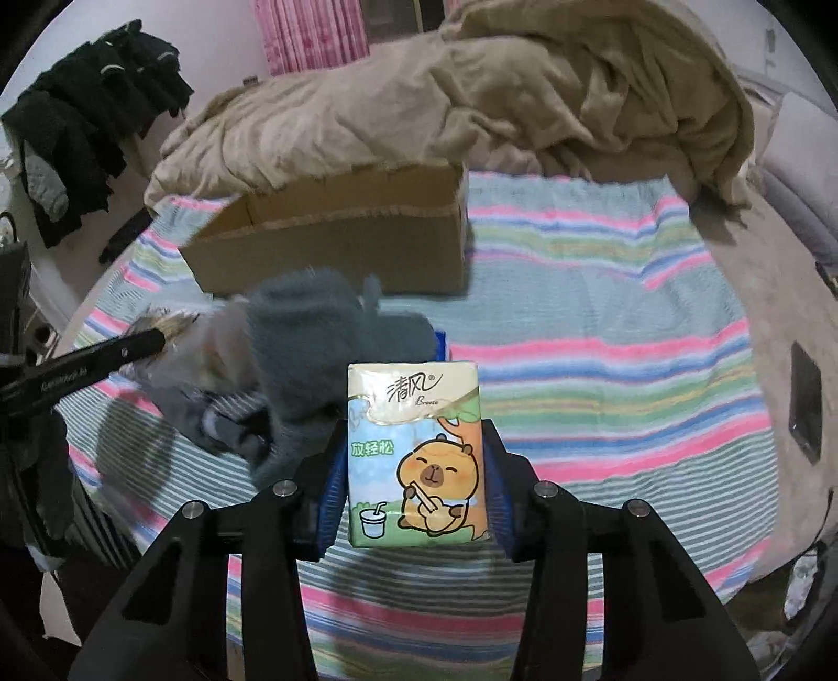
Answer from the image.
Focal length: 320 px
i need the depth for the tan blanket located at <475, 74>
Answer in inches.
11.8
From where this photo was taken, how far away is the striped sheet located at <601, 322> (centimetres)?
20.2
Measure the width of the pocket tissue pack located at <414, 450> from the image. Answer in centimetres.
4.3
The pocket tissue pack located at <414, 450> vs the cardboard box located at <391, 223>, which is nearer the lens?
pocket tissue pack
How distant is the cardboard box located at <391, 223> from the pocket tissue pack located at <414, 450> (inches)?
5.7
